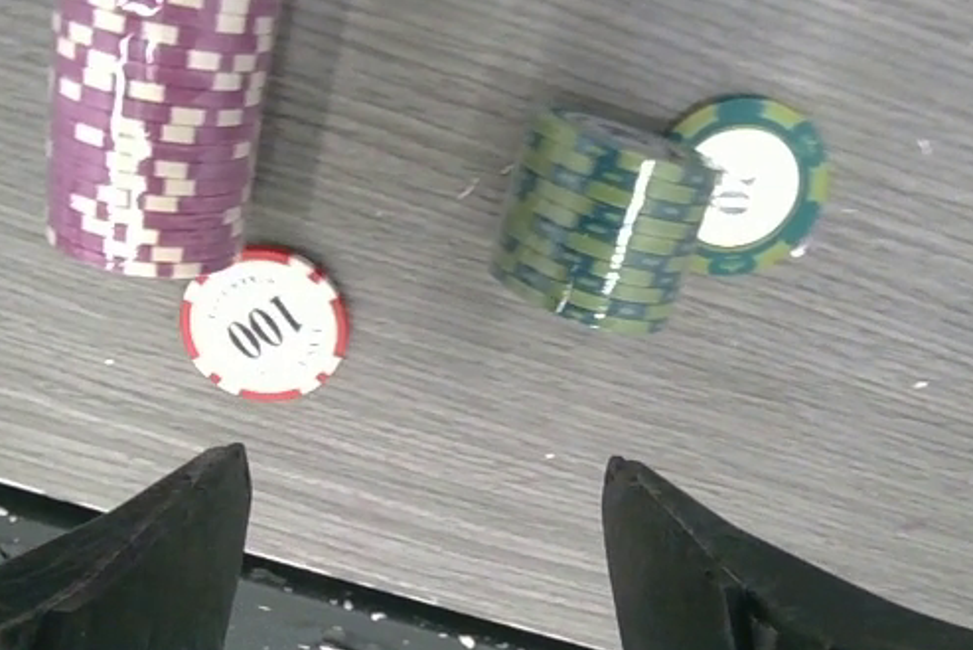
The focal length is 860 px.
Prompt: If the hand keeps moving straight where it points, how far until the fingertips are level with the red-and-white chip at (267, 325)?
Response: About 6.0 cm.

Prompt: The red-and-white chip at (267, 325), relative to the gripper: left side or right side?
Response: Left.

